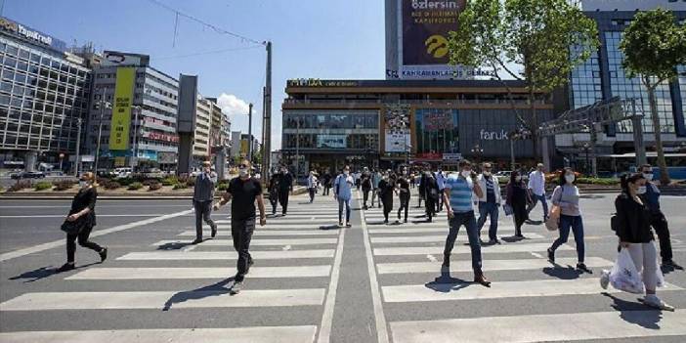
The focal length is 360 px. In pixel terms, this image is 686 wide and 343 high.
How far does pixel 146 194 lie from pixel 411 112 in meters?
50.9

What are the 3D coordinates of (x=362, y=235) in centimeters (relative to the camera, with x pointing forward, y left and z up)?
(898, -48, -163)

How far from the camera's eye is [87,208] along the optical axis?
5969 mm

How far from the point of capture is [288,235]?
8.99 metres

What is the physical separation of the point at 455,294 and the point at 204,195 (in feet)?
19.6

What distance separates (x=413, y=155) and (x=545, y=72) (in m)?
35.2

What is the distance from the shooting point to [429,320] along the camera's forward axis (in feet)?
12.7

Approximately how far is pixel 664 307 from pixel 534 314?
4.98 ft

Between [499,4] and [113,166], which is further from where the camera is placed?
[113,166]

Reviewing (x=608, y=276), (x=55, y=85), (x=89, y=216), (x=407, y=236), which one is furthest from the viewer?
(x=55, y=85)

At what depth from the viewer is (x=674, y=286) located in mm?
4914

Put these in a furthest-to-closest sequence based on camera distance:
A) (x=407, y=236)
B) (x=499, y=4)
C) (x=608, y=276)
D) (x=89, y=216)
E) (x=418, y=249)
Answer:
(x=499, y=4) > (x=407, y=236) > (x=418, y=249) > (x=89, y=216) > (x=608, y=276)

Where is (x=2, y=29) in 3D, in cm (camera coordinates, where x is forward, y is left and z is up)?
(6456, 6174, 2569)

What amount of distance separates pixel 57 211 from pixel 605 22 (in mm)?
85910

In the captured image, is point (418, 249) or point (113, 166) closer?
point (418, 249)

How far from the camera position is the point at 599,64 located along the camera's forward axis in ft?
216

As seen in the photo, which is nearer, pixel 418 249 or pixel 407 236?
pixel 418 249

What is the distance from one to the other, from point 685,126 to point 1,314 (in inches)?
3508

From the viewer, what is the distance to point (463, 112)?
63.7 m

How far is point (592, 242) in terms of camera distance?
25.9 feet

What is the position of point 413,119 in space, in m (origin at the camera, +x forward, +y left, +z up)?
(64.06, -12.75, 9.32)

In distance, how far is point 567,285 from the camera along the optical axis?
4.99 metres

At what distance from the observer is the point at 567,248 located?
7.29m
